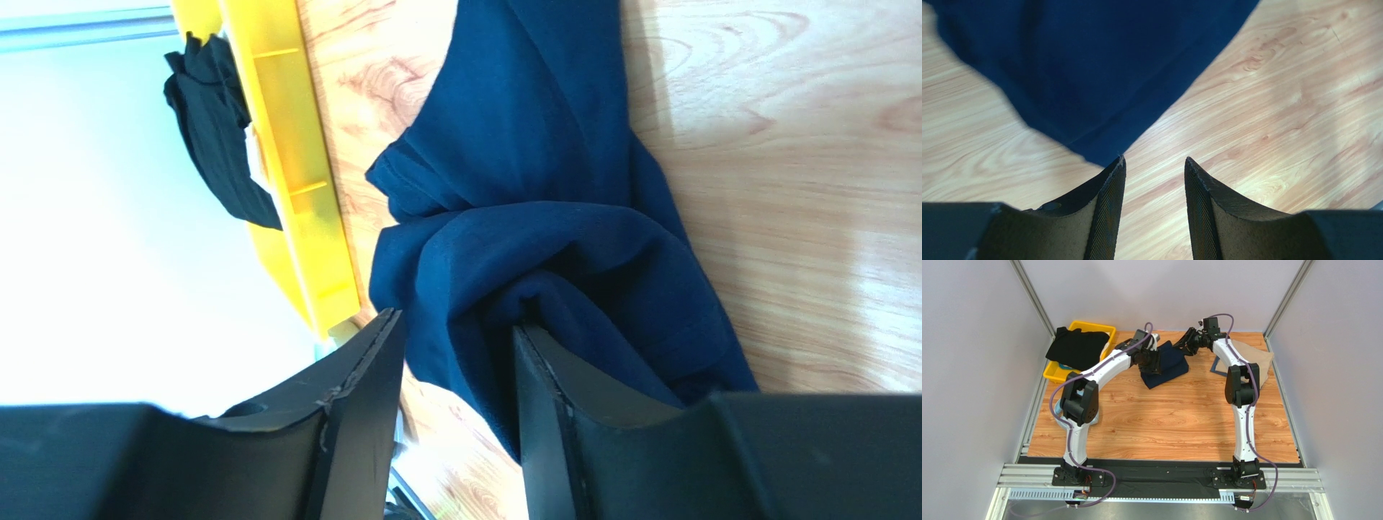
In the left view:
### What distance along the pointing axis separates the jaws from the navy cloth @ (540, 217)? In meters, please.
0.016 m

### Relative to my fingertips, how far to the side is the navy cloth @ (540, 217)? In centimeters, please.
Right by 2.6 cm

